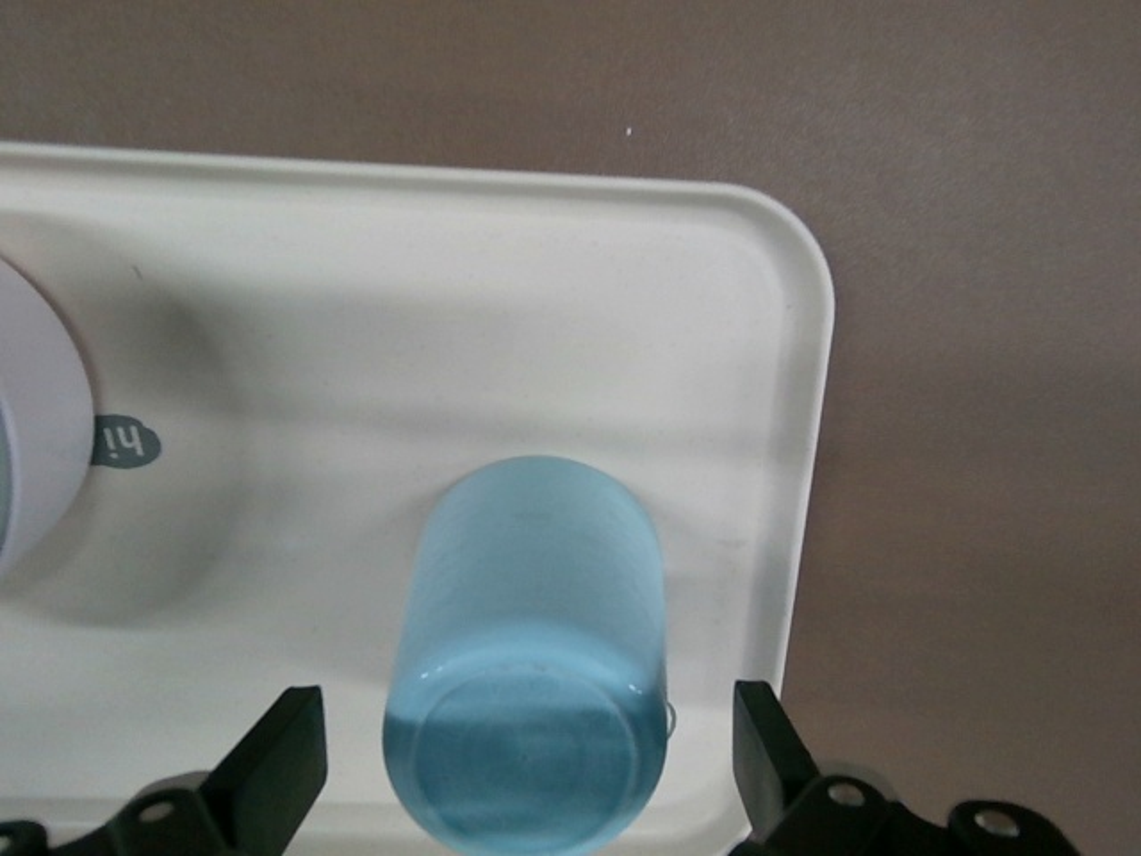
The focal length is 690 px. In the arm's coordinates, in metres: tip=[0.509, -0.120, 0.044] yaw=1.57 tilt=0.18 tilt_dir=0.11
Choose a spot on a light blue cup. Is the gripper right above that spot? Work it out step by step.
Light blue cup: pixel (525, 717)
Going straight down, the gripper lands at: (532, 697)
Gap right in the picture ≈ 0.001 m
Gap up in the picture ≈ 0.020 m, ignoring height (the point only appears below the landing spot because of the viewpoint)
Picture right, in the arm's axes = (cos(yaw), sin(yaw)) = (cos(1.57), sin(1.57)) = (0.001, 1.000)
Picture up, in the arm's axes = (-sin(yaw), cos(yaw)) = (-1.000, 0.001)
Move = gap right · picture right + gap up · picture up = 0.001 · (0.001, 1.000) + 0.020 · (-1.000, 0.001) = (-0.020, 0.001) m
Target = tip + move = (0.509, -0.120) + (-0.020, 0.001) = (0.489, -0.119) m
Distance to move = √((-0.020)² + 0.001²) = 0.02002 m
Lined up (within 0.02 m)? 0.02002 ≥ 0.02, so no
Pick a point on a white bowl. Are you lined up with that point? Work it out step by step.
White bowl: pixel (45, 391)
Going straight down, the gripper lands at: (532, 697)
Gap right in the picture ≈ -0.114 m
Gap up in the picture ≈ 0.073 m
Picture right, in the arm's axes = (cos(yaw), sin(yaw)) = (cos(1.57), sin(1.57)) = (0.001, 1.000)
Picture up, in the arm's axes = (-sin(yaw), cos(yaw)) = (-1.000, 0.001)
Move = gap right · picture right + gap up · picture up = -0.114 · (0.001, 1.000) + 0.073 · (-1.000, 0.001) = (-0.073, -0.114) m
Target = tip + move = (0.509, -0.120) + (-0.073, -0.114) = (0.436, -0.234) m
Distance to move = √((-0.073)² + (-0.114)²) = 0.135 m
Lined up (within 0.02 m)? 0.135 ≥ 0.02, so no
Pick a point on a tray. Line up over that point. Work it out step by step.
Tray: pixel (334, 337)
Going straight down, the gripper lands at: (532, 697)
Gap right in the picture ≈ -0.054 m
Gap up in the picture ≈ 0.080 m
Picture right, in the arm's axes = (cos(yaw), sin(yaw)) = (cos(1.57), sin(1.57)) = (0.001, 1.000)
Picture up, in the arm's axes = (-sin(yaw), cos(yaw)) = (-1.000, 0.001)
Move = gap right · picture right + gap up · picture up = -0.054 · (0.001, 1.000) + 0.080 · (-1.000, 0.001) = (-0.080, -0.054) m
Target = tip + move = (0.509, -0.120) + (-0.080, -0.054) = (0.429, -0.174) m
Distance to move = √((-0.080)² + (-0.054)²) = 0.097 m
Lined up already (within 0.02 m)? 0.097 ≥ 0.02, so no
